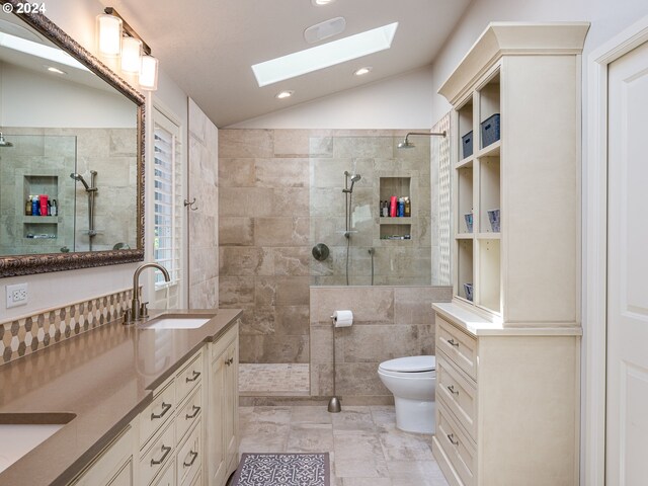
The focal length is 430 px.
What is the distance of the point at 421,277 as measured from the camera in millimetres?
3650

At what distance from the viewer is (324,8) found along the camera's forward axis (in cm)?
262

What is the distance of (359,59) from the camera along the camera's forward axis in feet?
12.0

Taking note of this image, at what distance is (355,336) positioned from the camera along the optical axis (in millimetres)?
3551

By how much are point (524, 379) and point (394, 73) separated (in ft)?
10.8

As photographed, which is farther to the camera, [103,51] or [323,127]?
[323,127]

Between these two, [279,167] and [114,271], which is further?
[279,167]

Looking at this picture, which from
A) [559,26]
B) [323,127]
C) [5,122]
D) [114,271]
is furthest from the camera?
[323,127]

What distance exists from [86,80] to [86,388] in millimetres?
1397

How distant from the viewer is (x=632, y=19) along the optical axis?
1559 mm

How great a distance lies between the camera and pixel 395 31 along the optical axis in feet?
10.9

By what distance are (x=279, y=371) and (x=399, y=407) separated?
5.15ft

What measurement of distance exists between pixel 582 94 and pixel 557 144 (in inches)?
9.1

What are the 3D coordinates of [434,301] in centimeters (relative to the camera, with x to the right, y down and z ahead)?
(92, 48, 356)

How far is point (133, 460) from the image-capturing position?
1144mm

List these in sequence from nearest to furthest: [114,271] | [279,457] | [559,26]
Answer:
[559,26], [114,271], [279,457]

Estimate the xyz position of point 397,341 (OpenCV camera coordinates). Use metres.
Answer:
(0.61, 0.82, 3.55)

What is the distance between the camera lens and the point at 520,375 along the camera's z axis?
1.93 meters

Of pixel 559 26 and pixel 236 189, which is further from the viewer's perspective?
pixel 236 189

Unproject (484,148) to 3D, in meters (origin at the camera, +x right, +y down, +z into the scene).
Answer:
(0.83, -0.49, 2.20)

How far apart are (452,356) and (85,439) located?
6.35 ft

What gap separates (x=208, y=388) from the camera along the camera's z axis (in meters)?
1.95

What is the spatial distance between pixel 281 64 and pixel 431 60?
152 cm
